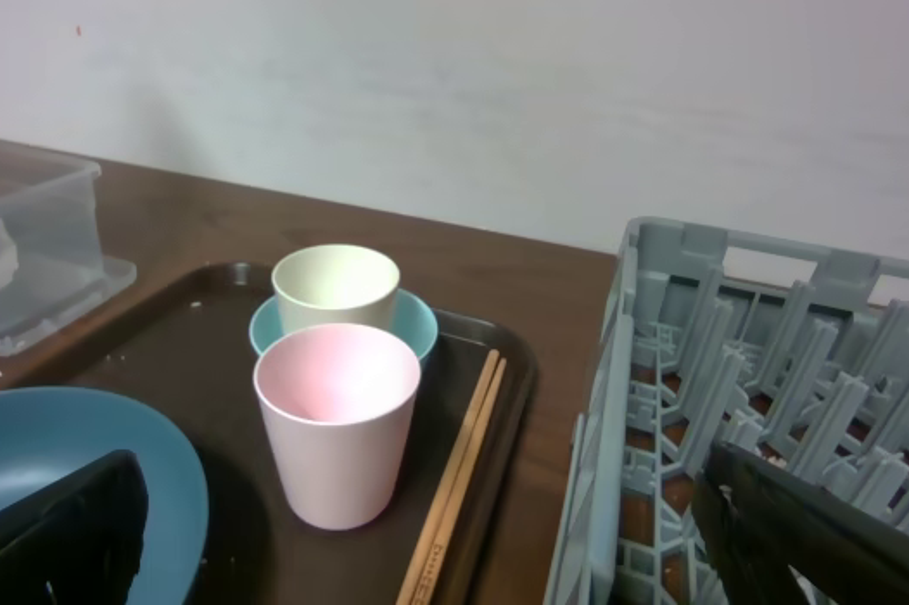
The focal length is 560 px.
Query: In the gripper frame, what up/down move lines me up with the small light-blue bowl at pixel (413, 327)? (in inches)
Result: down 4.2 inches
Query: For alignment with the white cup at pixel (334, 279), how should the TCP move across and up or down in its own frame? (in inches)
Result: left 2.0 inches / down 2.8 inches
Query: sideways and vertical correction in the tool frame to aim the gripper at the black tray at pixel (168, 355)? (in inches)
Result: left 6.9 inches / down 5.4 inches
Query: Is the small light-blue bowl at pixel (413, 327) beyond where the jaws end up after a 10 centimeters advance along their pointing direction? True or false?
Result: true
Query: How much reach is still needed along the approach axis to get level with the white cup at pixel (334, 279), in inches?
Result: 10.1 inches
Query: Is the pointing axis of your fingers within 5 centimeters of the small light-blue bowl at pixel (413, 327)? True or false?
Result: false
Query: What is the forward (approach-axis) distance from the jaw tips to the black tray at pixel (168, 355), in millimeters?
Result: 273 millimeters
